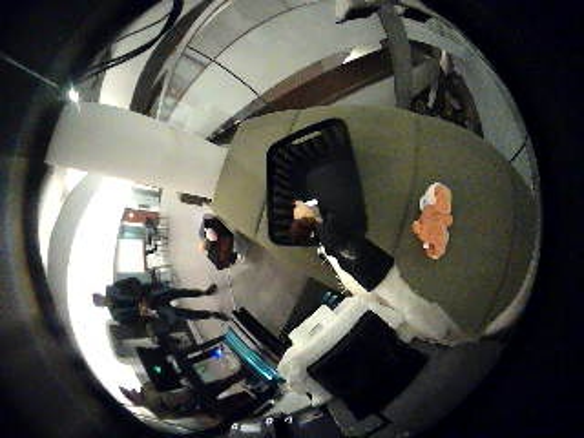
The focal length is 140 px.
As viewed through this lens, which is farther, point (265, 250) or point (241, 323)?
point (265, 250)

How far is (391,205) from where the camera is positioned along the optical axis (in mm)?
377

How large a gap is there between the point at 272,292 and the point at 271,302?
10.4cm

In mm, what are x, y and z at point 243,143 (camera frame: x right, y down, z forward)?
(-326, -507, 852)

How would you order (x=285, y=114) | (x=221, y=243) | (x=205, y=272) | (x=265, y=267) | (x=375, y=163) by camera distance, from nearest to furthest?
(x=375, y=163) < (x=285, y=114) < (x=221, y=243) < (x=265, y=267) < (x=205, y=272)

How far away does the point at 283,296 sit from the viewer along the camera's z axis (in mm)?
1089

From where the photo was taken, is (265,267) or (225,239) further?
(265,267)

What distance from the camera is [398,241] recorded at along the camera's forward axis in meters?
0.356

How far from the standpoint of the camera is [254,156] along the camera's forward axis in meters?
0.766

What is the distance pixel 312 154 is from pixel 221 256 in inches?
43.58

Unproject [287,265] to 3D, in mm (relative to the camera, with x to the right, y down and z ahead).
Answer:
(-27, 412, 1107)

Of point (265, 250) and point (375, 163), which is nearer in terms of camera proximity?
point (375, 163)

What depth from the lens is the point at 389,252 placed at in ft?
1.205

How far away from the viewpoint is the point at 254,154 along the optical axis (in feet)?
2.520

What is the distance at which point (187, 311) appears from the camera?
1161 mm

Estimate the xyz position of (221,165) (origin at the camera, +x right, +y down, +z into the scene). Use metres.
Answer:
(-0.696, -0.517, 1.245)

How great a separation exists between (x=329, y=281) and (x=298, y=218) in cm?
26.4

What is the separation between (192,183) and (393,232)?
1.462m

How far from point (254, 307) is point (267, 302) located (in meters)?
0.228

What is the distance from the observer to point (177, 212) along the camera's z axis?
3.253 metres

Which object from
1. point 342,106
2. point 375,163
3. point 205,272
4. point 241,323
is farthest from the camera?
point 205,272

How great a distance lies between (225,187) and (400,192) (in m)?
0.998

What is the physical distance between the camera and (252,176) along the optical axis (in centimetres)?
75.1
